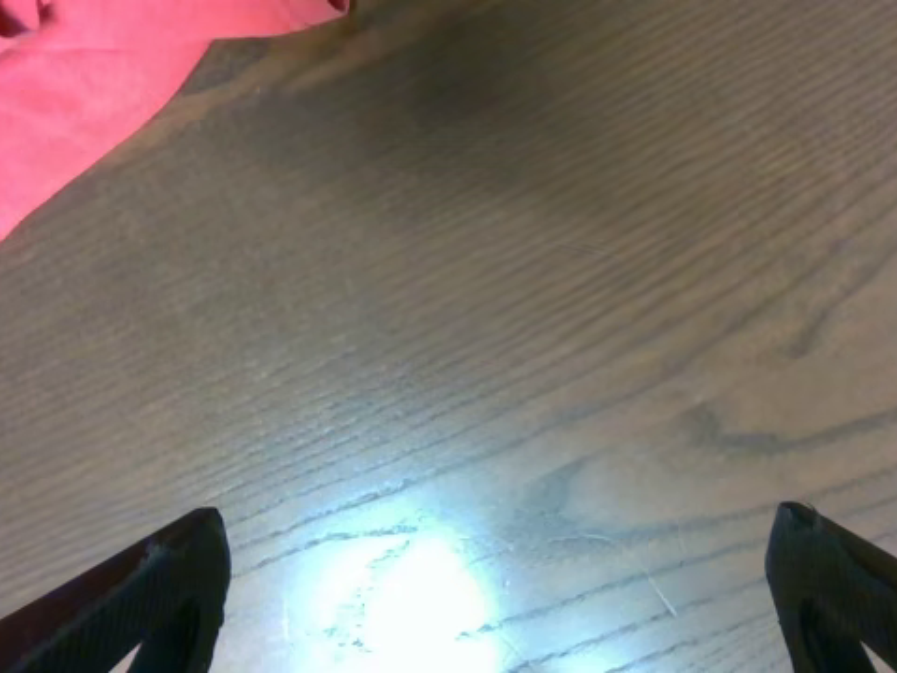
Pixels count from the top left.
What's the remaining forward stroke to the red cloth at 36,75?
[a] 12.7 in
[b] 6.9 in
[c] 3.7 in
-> b
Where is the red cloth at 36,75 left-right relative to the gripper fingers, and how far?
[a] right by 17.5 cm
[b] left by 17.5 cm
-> b
